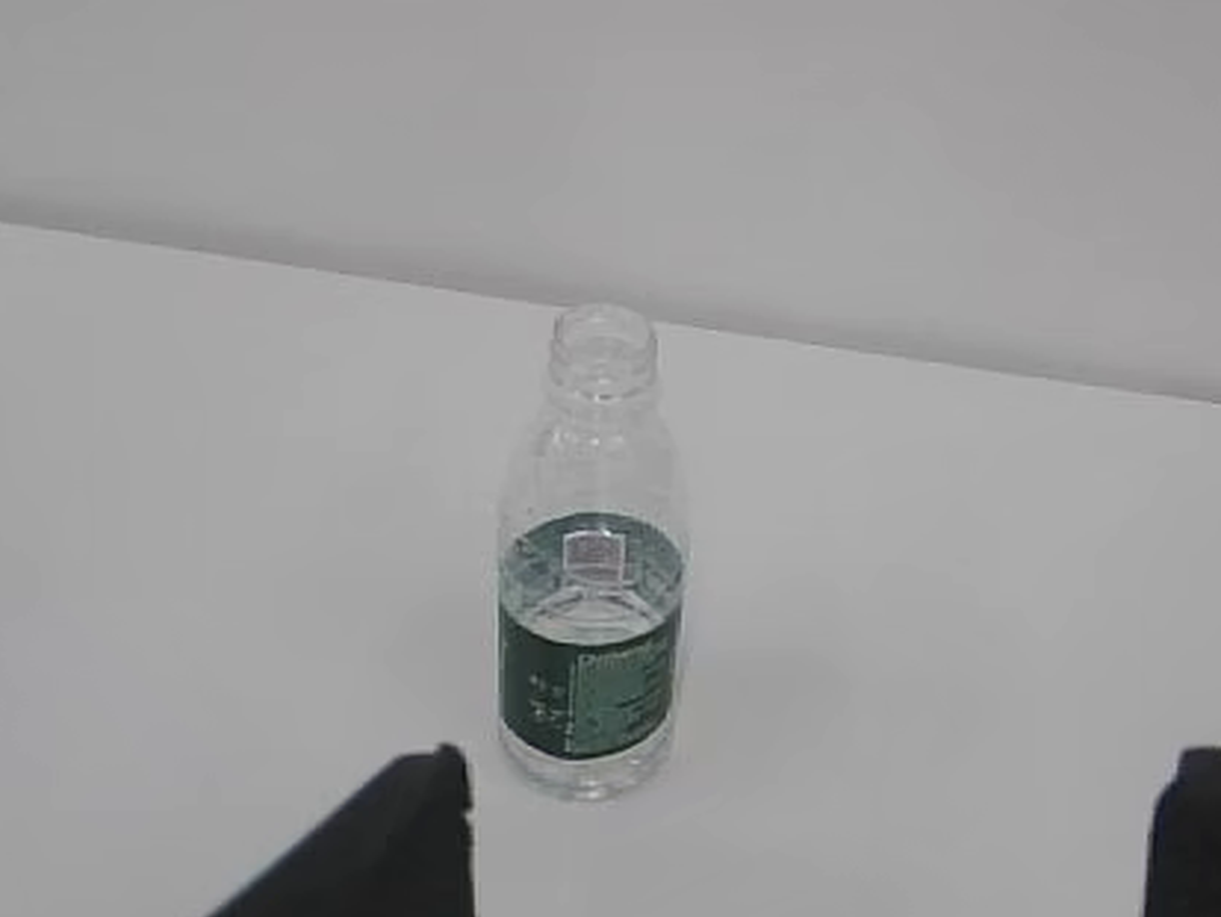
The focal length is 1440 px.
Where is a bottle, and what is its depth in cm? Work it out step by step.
Pixel: (591, 564)
Endpoints: (499, 554), (682, 554)
Size in pixels = 682 - 499 = 183 px
Real size ≈ 5.4 cm
Depth = focal length * real size / size in pixels = 1440 * 5.4 / 183 = 42.5 cm
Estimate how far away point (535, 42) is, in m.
0.64
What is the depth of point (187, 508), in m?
0.56
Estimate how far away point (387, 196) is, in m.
0.70
